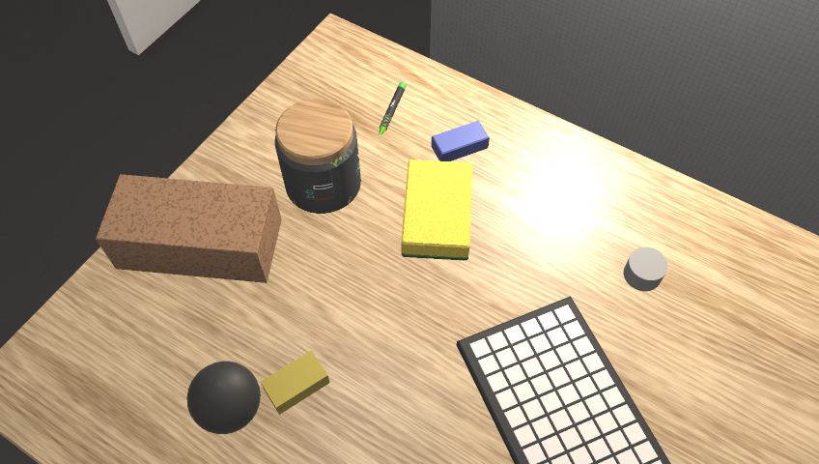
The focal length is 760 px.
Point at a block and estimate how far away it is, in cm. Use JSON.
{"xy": [295, 382], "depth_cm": 72.9}
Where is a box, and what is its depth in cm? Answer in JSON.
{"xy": [191, 228], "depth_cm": 77.1}
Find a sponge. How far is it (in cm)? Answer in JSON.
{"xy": [437, 210], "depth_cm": 82.2}
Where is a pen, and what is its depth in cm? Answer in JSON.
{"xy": [391, 108], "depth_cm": 92.5}
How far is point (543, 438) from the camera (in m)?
0.707
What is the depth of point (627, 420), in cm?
71.3
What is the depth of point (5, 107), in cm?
211.3
